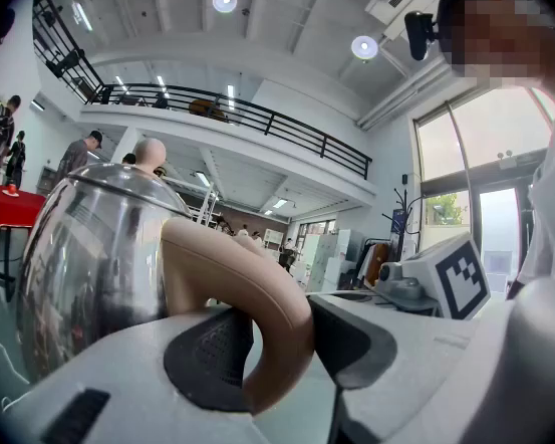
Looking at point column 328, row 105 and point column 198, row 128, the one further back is point column 328, row 105.
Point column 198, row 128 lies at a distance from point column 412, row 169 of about 13.3 feet.
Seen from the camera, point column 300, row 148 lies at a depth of 9.8 feet.
